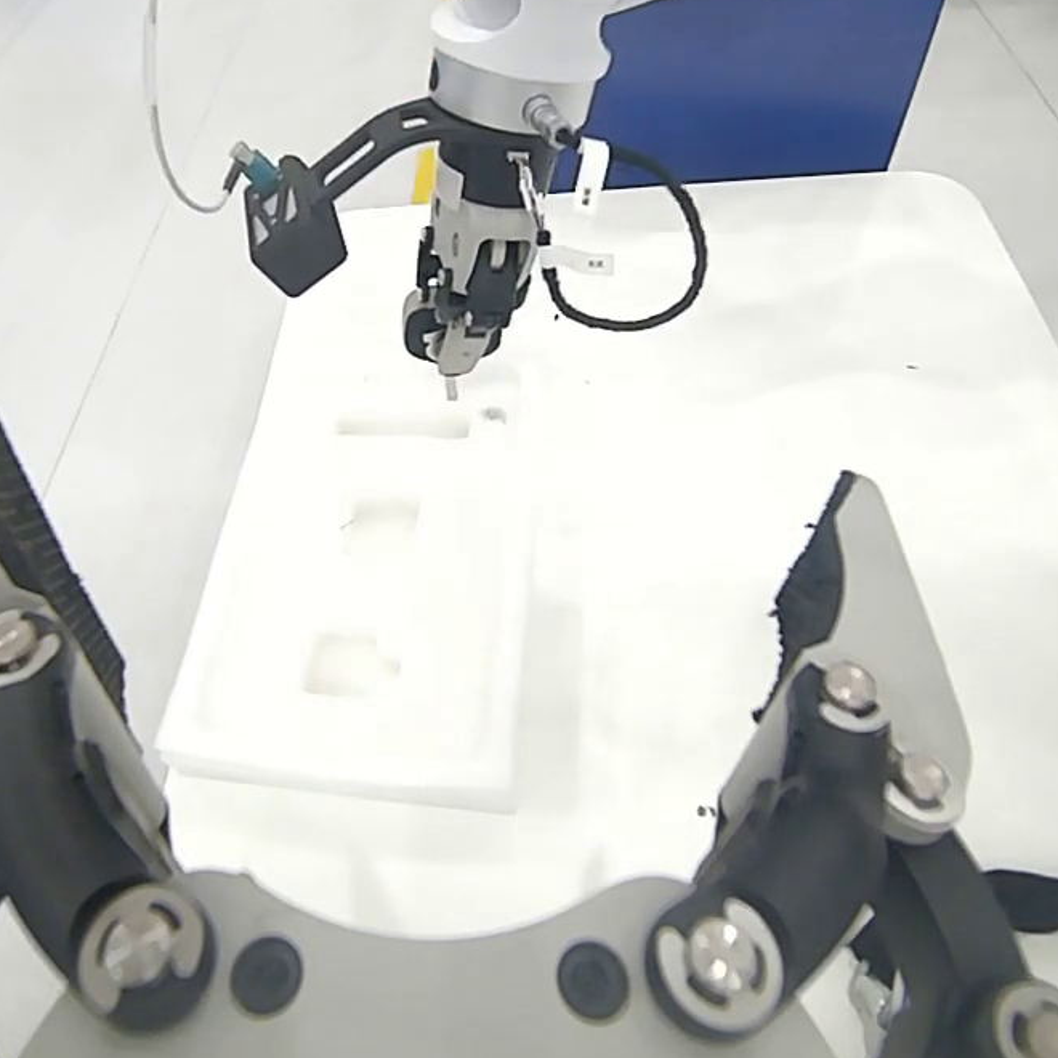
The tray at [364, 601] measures 20.0 centimetres across.
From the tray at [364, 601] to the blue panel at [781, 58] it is 57.0 centimetres.
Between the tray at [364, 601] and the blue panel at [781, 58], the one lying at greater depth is the blue panel.
